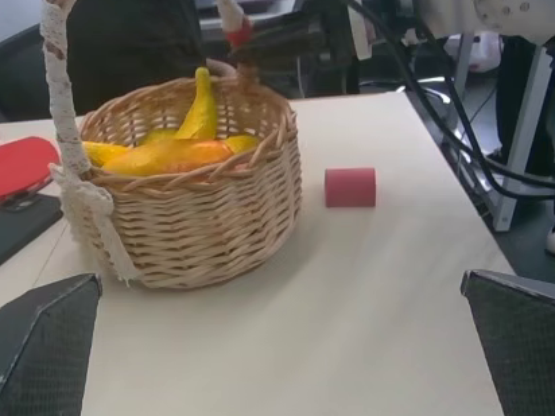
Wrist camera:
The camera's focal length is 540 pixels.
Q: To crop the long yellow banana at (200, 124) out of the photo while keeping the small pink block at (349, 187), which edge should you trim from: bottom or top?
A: top
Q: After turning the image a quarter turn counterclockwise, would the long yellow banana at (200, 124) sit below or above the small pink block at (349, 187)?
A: below
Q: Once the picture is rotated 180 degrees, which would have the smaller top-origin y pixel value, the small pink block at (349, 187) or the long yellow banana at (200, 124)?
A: the small pink block
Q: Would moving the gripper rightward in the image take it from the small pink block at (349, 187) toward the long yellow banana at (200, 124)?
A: no
